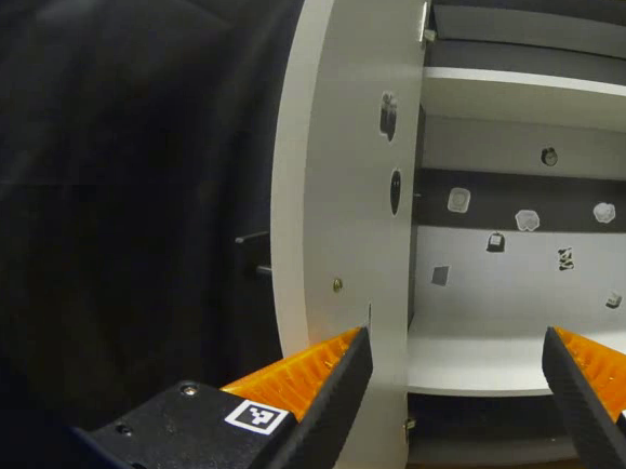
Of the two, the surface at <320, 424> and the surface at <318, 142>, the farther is the surface at <318, 142>.
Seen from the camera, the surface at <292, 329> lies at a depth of 14.4cm.
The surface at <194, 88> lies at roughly 67.7cm from the camera.
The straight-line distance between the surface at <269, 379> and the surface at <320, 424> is 3.0cm.
